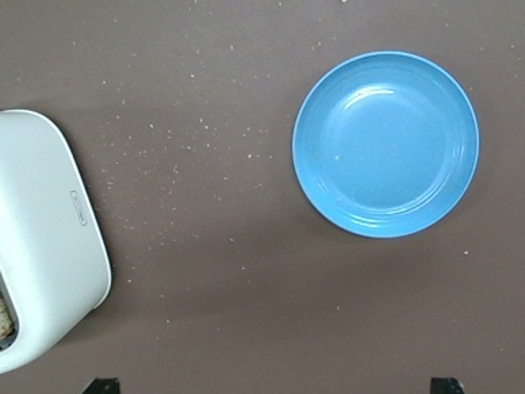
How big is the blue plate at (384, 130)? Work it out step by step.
True size ≈ 19.7 cm
Edges: (292, 144), (478, 144)
Size in the image = 478 - 292 = 186 px
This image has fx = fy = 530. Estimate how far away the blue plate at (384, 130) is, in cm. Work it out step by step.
Depth = focal length × true size / size in the image = 530 × 19.7 / 186 = 56.1 cm
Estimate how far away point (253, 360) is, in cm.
61.6
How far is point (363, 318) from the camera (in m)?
0.611
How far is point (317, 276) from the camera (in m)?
0.602
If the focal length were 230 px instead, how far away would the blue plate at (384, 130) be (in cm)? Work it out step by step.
Depth = focal length × true size / size in the image = 230 × 19.7 / 186 = 24.4 cm
